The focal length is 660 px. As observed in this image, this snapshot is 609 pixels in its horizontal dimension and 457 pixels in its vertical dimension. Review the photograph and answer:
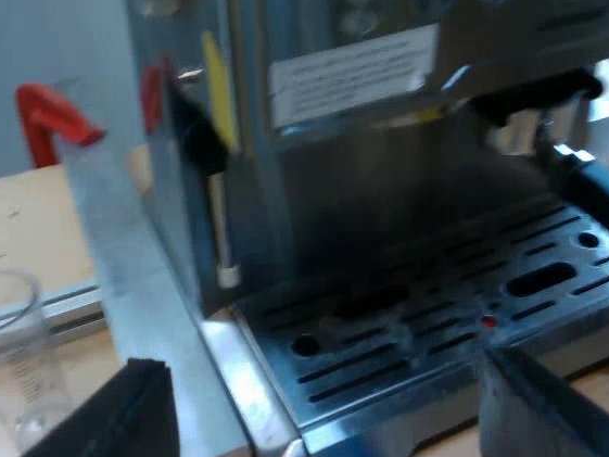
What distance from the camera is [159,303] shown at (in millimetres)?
454

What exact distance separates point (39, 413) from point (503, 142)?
31.8 cm

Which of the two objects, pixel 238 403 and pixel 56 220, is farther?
pixel 56 220

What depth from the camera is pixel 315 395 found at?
14.71 inches

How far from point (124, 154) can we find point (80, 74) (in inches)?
9.61

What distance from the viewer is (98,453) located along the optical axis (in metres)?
0.084

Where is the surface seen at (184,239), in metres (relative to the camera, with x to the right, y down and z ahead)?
(-0.077, 0.007, 0.424)

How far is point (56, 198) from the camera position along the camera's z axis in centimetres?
66.7

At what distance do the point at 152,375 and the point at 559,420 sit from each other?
0.201ft

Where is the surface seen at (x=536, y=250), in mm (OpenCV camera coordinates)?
(165, 16, 469)

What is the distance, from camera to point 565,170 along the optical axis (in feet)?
1.199

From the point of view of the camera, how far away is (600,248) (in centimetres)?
46.7

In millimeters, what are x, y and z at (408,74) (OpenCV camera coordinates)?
(42, -62, 267)

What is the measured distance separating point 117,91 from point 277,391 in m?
0.503

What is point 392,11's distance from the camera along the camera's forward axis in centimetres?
24.8

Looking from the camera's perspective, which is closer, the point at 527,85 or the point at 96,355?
the point at 527,85

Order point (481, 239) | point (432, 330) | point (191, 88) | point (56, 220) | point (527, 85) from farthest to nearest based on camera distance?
point (56, 220)
point (481, 239)
point (432, 330)
point (527, 85)
point (191, 88)

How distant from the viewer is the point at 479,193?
0.492m

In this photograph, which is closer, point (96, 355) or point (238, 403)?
point (238, 403)

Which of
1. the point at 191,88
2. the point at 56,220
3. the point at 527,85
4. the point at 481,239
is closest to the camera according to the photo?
the point at 191,88

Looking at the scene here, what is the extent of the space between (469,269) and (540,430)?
1.231ft

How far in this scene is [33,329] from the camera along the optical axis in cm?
37.1

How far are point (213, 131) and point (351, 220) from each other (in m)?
0.132
